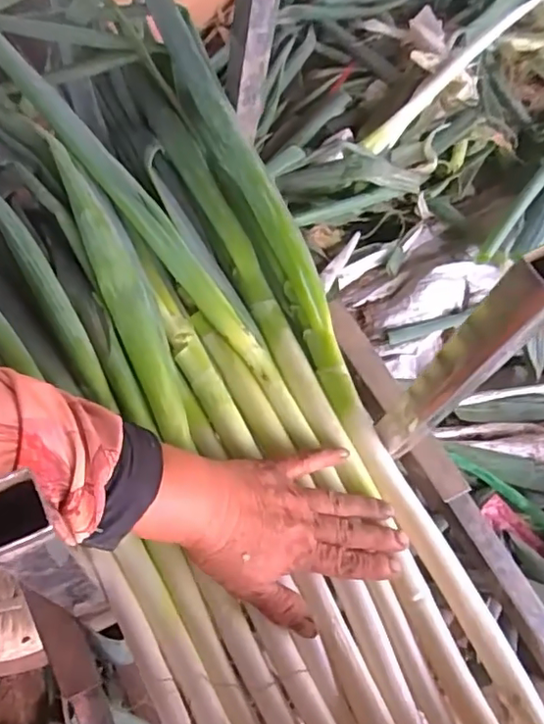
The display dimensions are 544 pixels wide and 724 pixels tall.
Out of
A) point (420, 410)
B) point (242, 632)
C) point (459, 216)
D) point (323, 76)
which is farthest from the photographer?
point (323, 76)

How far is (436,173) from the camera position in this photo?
0.85 m

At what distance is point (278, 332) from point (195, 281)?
77 mm

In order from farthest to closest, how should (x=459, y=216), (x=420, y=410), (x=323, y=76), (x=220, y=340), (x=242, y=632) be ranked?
(x=323, y=76)
(x=459, y=216)
(x=220, y=340)
(x=420, y=410)
(x=242, y=632)

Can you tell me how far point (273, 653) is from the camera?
36.2 centimetres

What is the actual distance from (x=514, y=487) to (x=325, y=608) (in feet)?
1.16

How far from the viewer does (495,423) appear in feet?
2.29

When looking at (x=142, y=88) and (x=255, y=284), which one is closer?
(x=255, y=284)

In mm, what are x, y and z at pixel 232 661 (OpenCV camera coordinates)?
(-27, 193, 356)

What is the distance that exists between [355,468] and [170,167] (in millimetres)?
313

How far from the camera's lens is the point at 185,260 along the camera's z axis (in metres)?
0.45

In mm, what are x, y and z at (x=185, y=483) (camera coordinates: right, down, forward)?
(-52, 72, 327)

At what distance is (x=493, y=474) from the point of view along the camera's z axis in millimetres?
655

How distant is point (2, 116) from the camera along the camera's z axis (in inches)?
17.76

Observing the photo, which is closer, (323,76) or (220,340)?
(220,340)

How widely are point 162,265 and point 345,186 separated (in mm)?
406

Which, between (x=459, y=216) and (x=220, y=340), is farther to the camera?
(x=459, y=216)

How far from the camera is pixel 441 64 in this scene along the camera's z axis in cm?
86.4

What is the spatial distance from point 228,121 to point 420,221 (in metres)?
0.40

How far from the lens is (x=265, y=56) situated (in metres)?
0.50

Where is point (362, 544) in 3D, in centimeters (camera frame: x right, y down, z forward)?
(5.8, 12.5, 39.4)

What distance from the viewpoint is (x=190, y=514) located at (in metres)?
0.32

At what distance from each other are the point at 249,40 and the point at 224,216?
12.9cm
